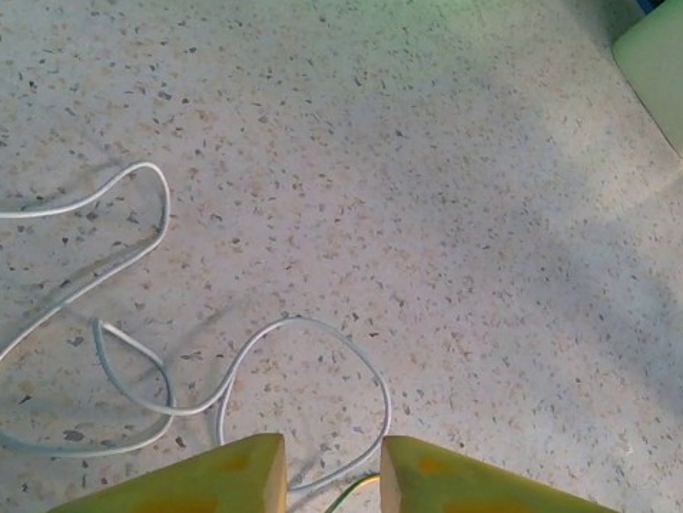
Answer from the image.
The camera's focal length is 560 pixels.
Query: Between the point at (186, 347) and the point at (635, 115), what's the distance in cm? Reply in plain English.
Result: They're about 38.4 cm apart.
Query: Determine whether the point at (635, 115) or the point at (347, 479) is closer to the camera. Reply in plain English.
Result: The point at (347, 479) is in front.
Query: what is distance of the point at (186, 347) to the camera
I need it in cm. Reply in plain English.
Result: 17.4 cm or so.
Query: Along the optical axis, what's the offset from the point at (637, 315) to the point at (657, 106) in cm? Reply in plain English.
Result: My estimate is 11.1 cm.
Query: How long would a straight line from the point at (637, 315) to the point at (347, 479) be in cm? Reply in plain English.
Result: ~21.1 cm
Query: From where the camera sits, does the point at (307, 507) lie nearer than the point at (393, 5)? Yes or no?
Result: Yes
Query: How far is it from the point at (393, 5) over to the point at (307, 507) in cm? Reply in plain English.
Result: roughly 25.8 cm
